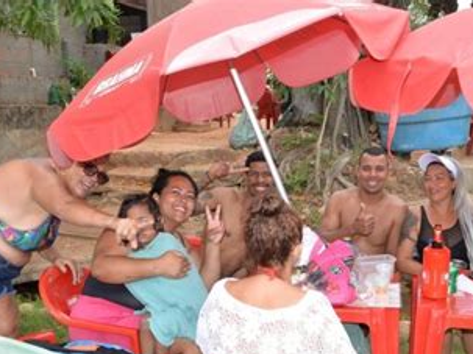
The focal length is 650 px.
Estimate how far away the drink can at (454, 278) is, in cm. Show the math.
Edge pixels: (457, 261), (453, 294)
Physical span: about 15.8 cm
Span in the image = sqrt((457 - 453)^2 + (294 - 261)^2) = 33 px
Distance from the camera = focal length * physical span / span in the image = 650 * 15.8 / 33 = 311.2 cm
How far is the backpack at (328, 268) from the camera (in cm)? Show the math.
Edge pixels: (334, 240), (334, 305)
Physical span: about 29.4 cm
Span in the image = 305 - 240 = 65 px
Distance from the camera = focal length * physical span / span in the image = 650 * 29.4 / 65 = 294.0 cm
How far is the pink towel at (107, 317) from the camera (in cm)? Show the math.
Edge pixels: (69, 315), (138, 329)
Physical span: about 34.4 cm
Span in the image = sqrt((138 - 69)^2 + (329 - 315)^2) = 70 px
Distance from the camera = focal length * physical span / span in the image = 650 * 34.4 / 70 = 319.4 cm
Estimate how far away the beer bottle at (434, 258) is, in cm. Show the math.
Edge pixels: (438, 224), (434, 300)
Physical span: about 33.6 cm
Span in the image = sqrt((438 - 434)^2 + (300 - 224)^2) = 76 px
Distance from the camera = focal length * physical span / span in the image = 650 * 33.6 / 76 = 287.4 cm
